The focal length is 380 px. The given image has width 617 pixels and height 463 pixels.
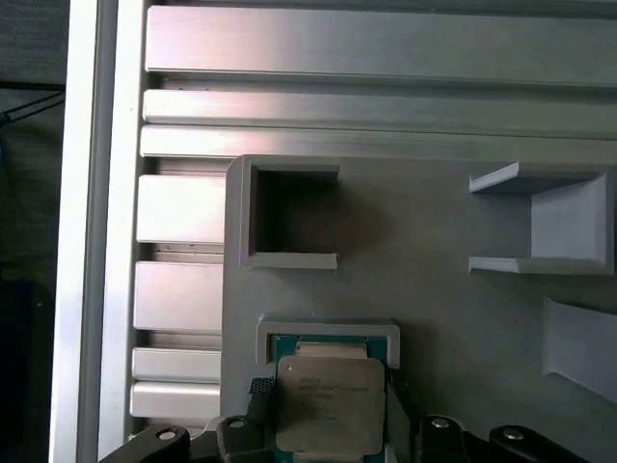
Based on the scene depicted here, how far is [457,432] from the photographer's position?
0.10m

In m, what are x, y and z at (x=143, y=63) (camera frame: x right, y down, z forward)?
(-0.076, -0.081, 0.178)

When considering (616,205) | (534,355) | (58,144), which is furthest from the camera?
(58,144)

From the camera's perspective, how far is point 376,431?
0.490 ft

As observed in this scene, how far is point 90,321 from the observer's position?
0.18 meters

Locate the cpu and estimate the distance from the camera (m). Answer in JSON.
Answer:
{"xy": [325, 403], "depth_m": 0.150}

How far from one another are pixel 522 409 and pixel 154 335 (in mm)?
169

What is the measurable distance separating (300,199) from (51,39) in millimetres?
1276

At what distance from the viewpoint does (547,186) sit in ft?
0.49

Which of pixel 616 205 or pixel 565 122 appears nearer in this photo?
pixel 616 205

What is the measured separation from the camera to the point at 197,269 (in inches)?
6.90

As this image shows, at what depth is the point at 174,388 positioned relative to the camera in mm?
175

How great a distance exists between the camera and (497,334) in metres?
0.17

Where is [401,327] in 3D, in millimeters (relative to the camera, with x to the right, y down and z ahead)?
(41, 40, 167)

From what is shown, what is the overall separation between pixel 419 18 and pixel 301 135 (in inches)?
3.06

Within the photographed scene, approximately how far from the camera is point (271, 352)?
0.517 ft

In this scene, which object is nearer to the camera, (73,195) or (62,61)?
(73,195)

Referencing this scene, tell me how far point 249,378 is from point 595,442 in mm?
153
